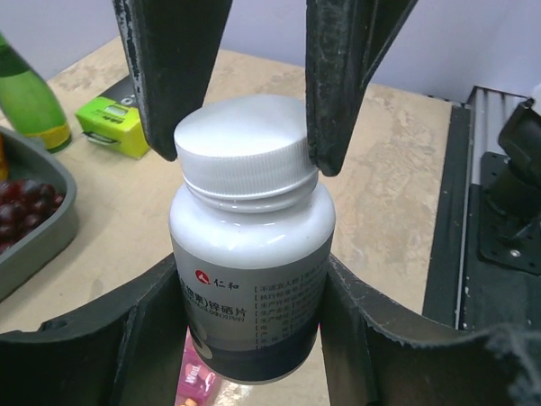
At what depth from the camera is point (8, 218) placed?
14.14 inches

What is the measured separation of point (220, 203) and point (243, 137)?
0.66 inches

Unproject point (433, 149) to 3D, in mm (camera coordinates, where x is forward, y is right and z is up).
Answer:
(538, 253, 82)

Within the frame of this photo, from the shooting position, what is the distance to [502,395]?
34 mm

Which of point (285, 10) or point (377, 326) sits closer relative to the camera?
point (377, 326)

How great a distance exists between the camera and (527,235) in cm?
41.8

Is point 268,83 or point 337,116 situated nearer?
point 337,116

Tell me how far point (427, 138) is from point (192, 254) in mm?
551

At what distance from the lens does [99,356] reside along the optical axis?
68 mm

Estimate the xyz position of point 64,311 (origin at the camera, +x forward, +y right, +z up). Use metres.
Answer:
(0.362, -0.213, -0.113)

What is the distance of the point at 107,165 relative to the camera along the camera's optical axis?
50.4 centimetres

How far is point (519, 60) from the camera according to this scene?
1.922 ft

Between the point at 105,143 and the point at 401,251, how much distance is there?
418mm

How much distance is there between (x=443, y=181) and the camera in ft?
1.627

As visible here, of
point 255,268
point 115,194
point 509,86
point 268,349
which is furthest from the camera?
point 509,86

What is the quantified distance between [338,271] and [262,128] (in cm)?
5.7

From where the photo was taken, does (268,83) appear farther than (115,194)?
Yes

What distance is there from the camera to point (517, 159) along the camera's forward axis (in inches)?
14.79

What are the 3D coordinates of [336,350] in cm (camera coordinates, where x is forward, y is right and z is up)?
(10.2, 1.9, -4.3)

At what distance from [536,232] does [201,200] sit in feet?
1.573

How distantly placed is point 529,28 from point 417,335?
27.13 inches

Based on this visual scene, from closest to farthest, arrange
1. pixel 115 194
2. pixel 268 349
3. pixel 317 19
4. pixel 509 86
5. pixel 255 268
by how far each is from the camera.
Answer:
pixel 317 19, pixel 255 268, pixel 268 349, pixel 115 194, pixel 509 86

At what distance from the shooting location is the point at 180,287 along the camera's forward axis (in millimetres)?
122
